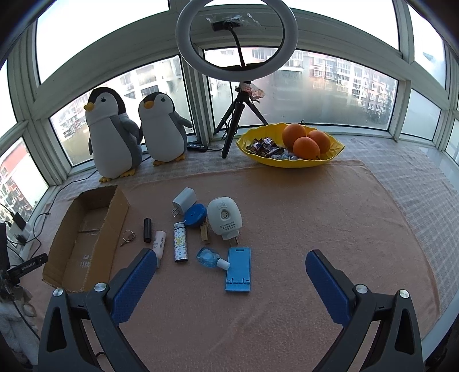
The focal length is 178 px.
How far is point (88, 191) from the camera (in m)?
0.35
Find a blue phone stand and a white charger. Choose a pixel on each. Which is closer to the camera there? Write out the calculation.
Blue phone stand: at (237, 269), depth ≈ 25.9 cm
White charger: at (185, 198), depth ≈ 34.1 cm
Compare the depths: 25.9 < 34.1
Closer to the camera: blue phone stand
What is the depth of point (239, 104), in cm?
42.0
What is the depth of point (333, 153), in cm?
42.4
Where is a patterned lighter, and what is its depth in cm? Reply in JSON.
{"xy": [180, 242], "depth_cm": 29.7}
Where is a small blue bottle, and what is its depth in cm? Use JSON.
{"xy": [209, 257], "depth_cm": 26.6}
